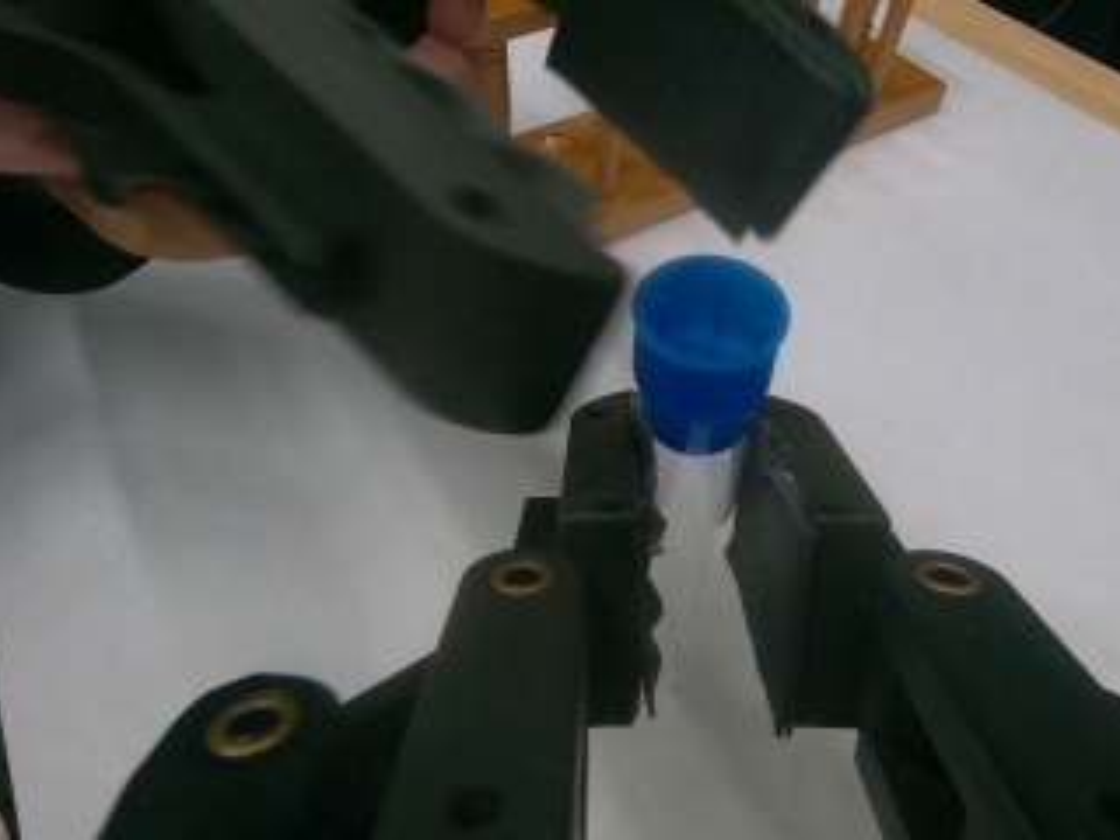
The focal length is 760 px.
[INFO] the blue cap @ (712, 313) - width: 13 millimetres
